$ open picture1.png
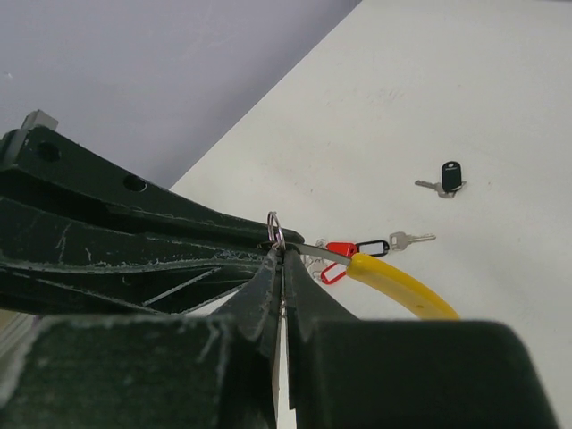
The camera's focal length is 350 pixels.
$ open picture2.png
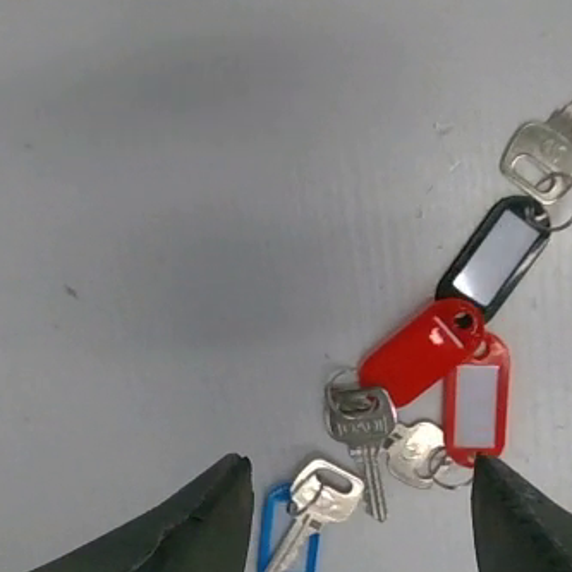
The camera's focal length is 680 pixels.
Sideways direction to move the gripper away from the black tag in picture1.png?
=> Left.
